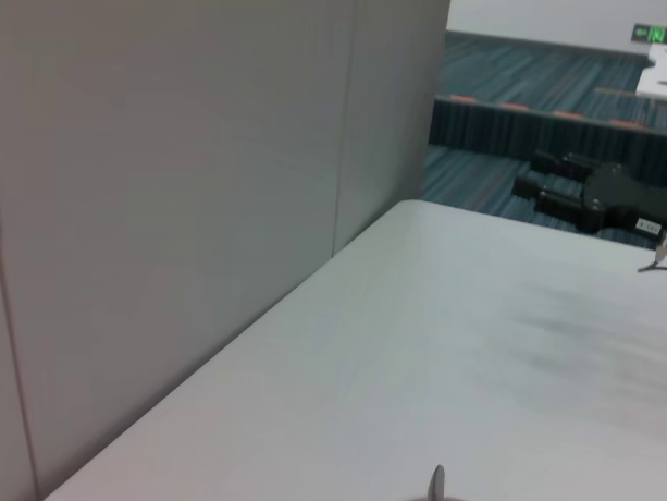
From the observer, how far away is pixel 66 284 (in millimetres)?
390

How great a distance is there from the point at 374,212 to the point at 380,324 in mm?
253

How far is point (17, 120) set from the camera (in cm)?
32.8

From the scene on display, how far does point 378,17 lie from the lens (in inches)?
26.85

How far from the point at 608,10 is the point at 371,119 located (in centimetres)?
567.8

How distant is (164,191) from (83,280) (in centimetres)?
8.2

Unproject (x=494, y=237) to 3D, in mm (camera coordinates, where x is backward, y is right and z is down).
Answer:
(-820, 198, -15)

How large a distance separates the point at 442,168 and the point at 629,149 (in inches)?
39.67

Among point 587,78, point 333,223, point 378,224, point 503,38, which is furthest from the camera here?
point 503,38

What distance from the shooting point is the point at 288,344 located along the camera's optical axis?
583 mm

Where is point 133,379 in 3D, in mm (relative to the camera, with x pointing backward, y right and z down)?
(-474, -143, 92)

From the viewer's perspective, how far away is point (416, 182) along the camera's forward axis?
3.214 ft

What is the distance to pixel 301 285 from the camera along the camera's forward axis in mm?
683

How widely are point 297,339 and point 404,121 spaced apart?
1.239 feet

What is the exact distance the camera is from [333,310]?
64.0cm

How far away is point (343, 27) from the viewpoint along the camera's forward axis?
0.62 metres

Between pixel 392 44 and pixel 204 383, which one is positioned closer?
pixel 204 383

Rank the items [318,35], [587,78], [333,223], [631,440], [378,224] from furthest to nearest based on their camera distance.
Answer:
[587,78] → [378,224] → [333,223] → [318,35] → [631,440]

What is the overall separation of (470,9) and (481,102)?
241.5cm

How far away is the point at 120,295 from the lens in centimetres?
43.6

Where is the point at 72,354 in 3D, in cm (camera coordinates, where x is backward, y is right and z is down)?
(-41.2, -16.1, 6.4)

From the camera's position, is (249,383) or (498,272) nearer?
(249,383)

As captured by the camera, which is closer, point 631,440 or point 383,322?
point 631,440
